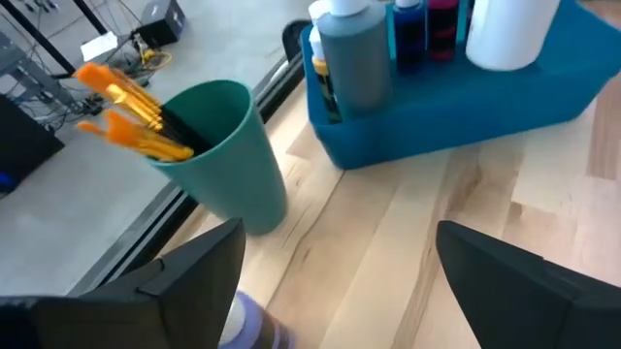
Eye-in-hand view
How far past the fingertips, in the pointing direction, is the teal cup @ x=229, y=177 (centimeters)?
10.3cm
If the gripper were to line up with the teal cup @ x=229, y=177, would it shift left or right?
left
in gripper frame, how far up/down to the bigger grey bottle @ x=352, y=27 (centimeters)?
up 7.8cm
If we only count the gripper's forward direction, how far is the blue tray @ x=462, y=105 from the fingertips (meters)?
0.159m
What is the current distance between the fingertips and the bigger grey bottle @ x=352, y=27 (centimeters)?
15.4cm
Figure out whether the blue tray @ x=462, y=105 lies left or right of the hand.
right
